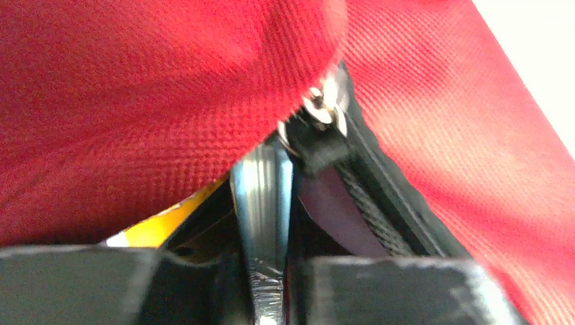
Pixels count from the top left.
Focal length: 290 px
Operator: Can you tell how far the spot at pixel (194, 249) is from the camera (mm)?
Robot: 76 mm
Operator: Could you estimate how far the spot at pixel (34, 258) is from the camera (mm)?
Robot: 33 mm
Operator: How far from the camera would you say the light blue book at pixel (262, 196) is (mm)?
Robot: 87 mm
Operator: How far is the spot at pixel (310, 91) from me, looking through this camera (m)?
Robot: 0.085 m
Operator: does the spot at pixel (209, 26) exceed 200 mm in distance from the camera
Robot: Nope
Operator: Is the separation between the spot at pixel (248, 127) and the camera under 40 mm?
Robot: Nope
